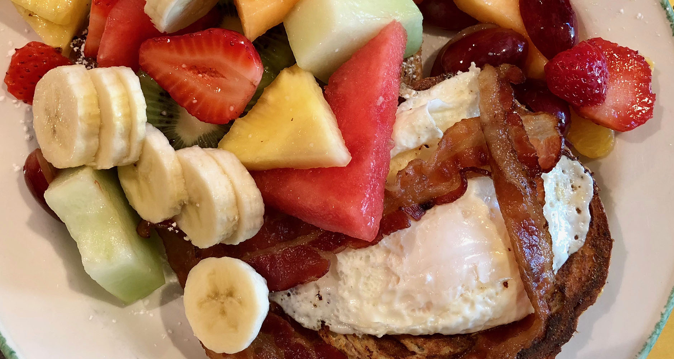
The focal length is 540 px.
Camera distance of the honeydew melon chunk located at 106,231?
About 16.5 centimeters
Say the depth of the sliced banana located at 67,116.
About 15.5 centimeters
Looking at this photo, what's the depth of the strawberry half located at 205,71?
About 16.4 centimeters
Which of the surface at 595,13 and the watermelon chunk located at 361,139 is at the front, depth-wise?
The watermelon chunk located at 361,139
is the pineapple chunk located at 288,128 closer than 20 centimeters to the camera
Yes
what is distance between the sliced banana located at 67,116 and the honeydew melon chunk located at 106,231
About 3.6 centimeters
What's the distance to the surface at 63,37 from the camera position?
About 18.1 centimeters
